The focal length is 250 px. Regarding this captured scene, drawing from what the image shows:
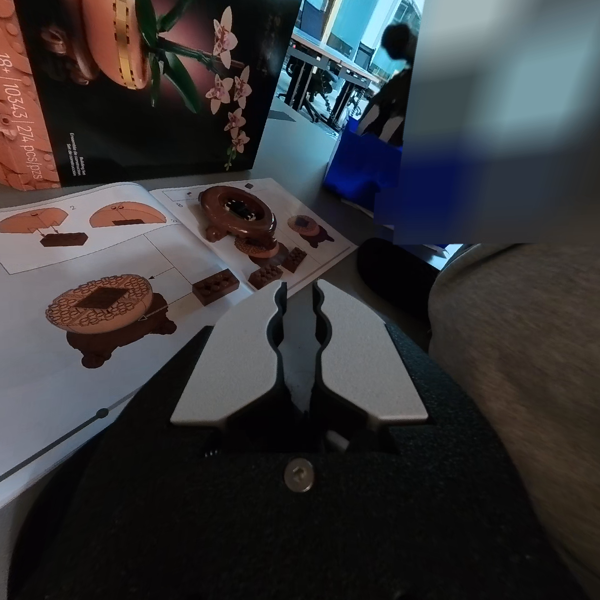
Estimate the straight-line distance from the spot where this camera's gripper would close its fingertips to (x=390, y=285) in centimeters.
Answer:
19.9

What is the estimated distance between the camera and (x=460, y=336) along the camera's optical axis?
205mm

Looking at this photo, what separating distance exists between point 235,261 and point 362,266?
0.164m

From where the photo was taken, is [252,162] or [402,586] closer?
[402,586]

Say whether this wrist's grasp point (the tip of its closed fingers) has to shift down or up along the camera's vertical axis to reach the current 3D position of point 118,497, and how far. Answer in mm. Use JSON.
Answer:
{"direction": "down", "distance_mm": 48}

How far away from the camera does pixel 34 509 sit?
0.317 feet

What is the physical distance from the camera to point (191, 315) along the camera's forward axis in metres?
0.185

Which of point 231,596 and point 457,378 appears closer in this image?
point 231,596

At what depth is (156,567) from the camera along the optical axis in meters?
0.039

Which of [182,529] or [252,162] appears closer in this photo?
[182,529]

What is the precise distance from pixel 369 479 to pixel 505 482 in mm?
29

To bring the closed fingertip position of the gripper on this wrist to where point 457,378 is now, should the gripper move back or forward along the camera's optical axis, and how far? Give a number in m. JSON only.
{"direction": "forward", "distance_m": 0.060}

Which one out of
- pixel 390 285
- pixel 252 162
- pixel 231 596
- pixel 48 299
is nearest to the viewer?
pixel 231 596

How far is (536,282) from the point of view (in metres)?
0.172

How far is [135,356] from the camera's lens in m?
0.154

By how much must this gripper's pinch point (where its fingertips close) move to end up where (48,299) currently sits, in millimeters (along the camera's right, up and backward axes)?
(-153, -9, -9)

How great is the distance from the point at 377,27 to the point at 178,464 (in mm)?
6664

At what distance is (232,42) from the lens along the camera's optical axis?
0.764 ft

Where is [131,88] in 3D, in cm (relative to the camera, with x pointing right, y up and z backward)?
(-13.4, 16.8, -20.0)

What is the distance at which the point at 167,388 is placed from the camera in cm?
7.2

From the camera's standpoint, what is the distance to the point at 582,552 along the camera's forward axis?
0.458 feet

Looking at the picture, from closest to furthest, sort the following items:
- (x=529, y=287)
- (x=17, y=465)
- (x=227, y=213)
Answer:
1. (x=17, y=465)
2. (x=529, y=287)
3. (x=227, y=213)

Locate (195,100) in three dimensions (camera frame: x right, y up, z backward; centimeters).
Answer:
(-10.1, 19.3, -24.4)

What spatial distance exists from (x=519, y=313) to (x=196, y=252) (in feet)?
0.822

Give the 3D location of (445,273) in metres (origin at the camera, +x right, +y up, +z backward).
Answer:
(0.140, 0.025, -0.242)

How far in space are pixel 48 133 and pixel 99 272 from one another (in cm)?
10.8
